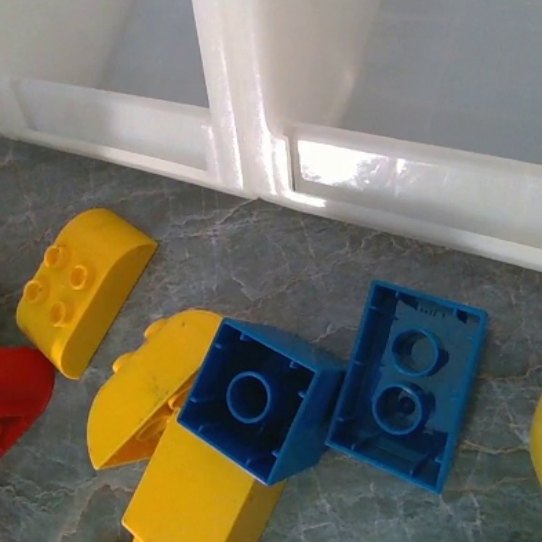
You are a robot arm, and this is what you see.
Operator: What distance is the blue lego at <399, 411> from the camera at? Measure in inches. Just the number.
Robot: 5.9
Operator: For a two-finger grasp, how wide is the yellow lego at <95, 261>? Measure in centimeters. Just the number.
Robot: 3.5
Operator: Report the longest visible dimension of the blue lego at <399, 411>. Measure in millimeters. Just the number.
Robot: 47
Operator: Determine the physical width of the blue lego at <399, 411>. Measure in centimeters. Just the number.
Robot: 3.1
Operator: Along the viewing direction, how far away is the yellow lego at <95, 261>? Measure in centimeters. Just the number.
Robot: 20.4
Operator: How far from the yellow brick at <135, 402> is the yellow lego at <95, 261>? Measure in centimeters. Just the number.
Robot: 6.0
